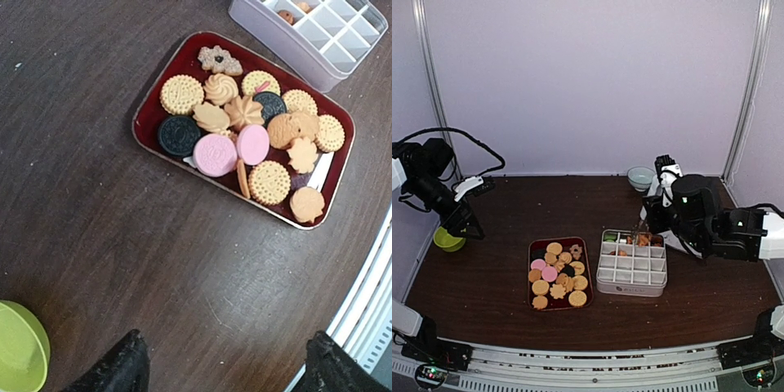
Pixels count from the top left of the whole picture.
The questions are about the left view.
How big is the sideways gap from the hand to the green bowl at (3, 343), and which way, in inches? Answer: Around 10.3 inches to the left.
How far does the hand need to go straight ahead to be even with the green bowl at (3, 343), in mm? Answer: Roughly 68 millimeters.
